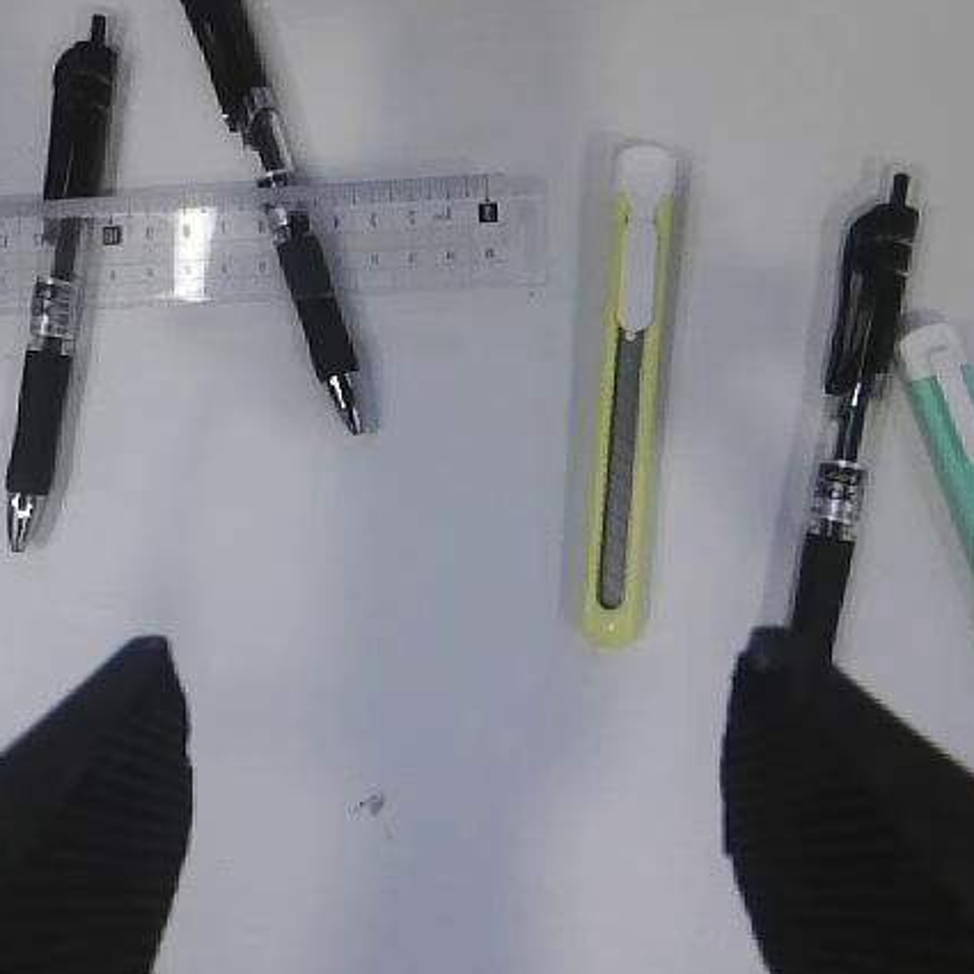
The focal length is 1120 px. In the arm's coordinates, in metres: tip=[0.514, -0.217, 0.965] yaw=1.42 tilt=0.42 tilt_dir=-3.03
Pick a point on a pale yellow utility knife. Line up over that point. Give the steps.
Pale yellow utility knife: at (626, 404)
Where the gripper would land: (510, 511)
Error right in the picture ≈ 0.030 m
Error up in the picture ≈ 0.028 m
Picture right, in the arm's axes = (cos(yaw), sin(yaw)) = (cos(1.42), sin(1.42)) = (0.150, 0.989)
Picture up, in the arm's axes = (-sin(yaw), cos(yaw)) = (-0.989, 0.150)
Move = error right * picture right + error up * picture up = 0.030 * (0.150, 0.989) + 0.028 * (-0.989, 0.150) = (-0.023, 0.034) m
Goal = tip + move = (0.514, -0.217) + (-0.023, 0.034) = (0.491, -0.183) m
Length of the move = sqrt((-0.023)^2 + 0.034^2) = 0.041 m
Lined up to begin with (within 0.02 m)? 0.041 >= 0.02, so no
